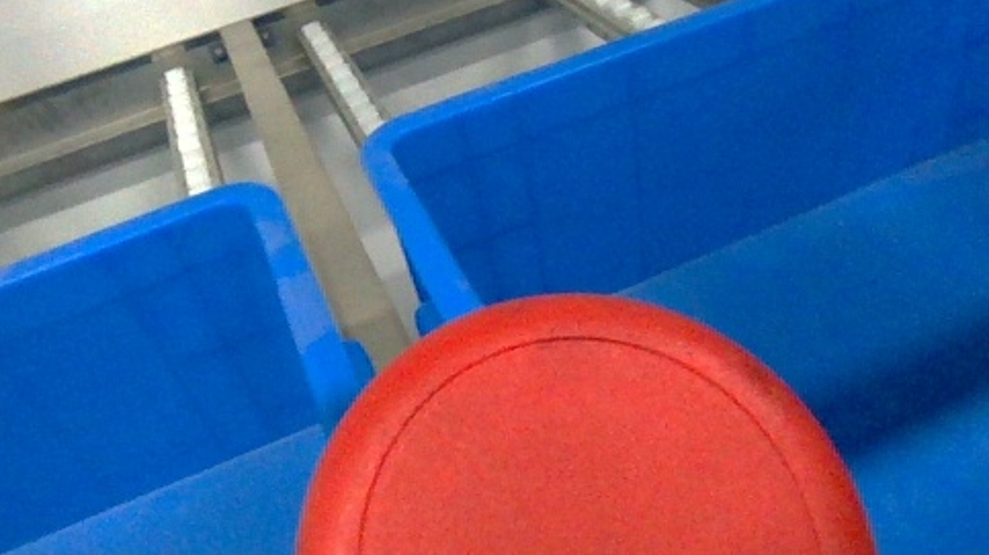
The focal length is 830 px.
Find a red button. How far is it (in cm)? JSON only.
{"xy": [586, 523], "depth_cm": 6.9}
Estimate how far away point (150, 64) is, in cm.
94.6
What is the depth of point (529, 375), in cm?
7.1
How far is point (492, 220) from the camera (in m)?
0.429
